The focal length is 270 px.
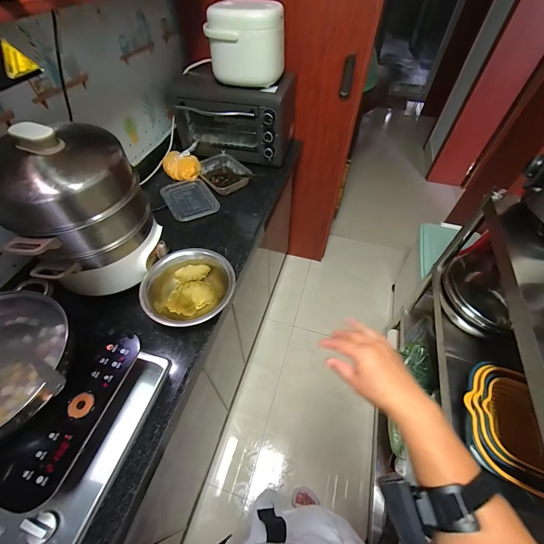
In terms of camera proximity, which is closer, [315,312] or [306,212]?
[306,212]

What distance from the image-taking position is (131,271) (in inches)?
26.76

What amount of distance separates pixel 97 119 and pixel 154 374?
784 mm

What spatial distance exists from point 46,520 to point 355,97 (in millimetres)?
1433

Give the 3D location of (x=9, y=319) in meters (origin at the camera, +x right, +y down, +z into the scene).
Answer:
(-0.518, 0.094, 0.537)

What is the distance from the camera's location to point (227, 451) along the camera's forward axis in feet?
3.844

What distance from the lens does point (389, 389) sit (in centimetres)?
32.9

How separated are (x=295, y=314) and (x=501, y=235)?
1074 millimetres

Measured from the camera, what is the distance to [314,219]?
1.501m

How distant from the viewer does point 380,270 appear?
1990mm

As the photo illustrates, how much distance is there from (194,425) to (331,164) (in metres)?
1.176

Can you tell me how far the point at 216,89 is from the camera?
0.954 m

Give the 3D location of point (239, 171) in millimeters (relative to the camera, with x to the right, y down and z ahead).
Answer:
(-124, -386, 1051)

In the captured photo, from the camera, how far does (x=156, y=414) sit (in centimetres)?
55.4

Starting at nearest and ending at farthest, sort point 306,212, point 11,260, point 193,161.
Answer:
point 11,260, point 193,161, point 306,212

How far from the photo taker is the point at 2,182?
0.476 m

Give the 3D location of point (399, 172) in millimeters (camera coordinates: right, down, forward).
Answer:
(1131, -884, 2427)

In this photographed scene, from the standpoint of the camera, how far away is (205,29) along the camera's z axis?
828mm

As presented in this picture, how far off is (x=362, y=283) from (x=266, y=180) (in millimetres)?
1307

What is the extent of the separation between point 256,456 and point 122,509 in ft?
2.700

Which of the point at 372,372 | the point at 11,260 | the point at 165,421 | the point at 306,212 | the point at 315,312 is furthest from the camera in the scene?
the point at 315,312

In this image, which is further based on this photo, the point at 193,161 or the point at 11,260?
the point at 193,161

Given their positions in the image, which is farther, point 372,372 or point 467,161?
point 467,161
